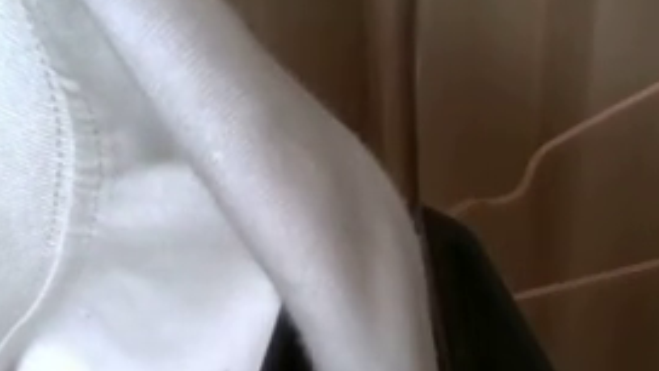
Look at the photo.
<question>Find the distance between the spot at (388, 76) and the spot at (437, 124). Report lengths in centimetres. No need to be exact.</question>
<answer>The distance is about 8cm.</answer>
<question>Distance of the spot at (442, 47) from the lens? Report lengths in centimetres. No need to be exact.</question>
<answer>82cm, roughly.</answer>
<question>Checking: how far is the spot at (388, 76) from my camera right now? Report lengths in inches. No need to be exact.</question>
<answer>The camera is 35in from the spot at (388, 76).</answer>
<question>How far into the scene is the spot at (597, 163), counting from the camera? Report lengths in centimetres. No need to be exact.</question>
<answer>79cm.</answer>
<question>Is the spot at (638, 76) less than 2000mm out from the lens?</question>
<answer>yes</answer>
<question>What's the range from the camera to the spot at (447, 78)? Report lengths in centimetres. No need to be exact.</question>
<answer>It's 84cm away.</answer>
